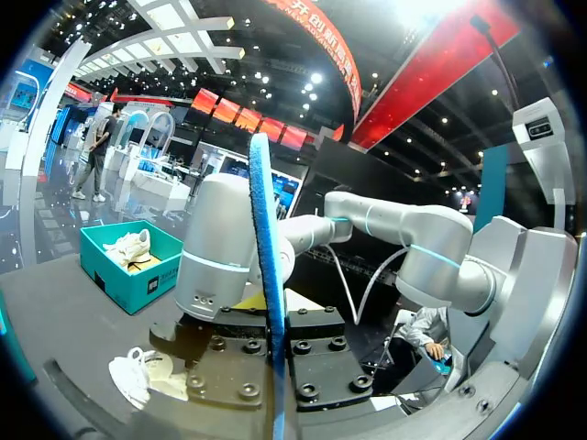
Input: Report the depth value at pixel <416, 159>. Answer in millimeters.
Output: about 5673 millimeters
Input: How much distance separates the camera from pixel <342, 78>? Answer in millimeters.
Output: about 3676 millimeters
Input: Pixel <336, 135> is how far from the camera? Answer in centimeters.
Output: about 594.2 centimeters
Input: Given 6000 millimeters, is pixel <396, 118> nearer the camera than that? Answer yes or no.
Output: yes
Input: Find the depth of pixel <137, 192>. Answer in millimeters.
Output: about 3817 millimeters
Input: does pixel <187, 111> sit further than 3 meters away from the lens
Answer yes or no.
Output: yes
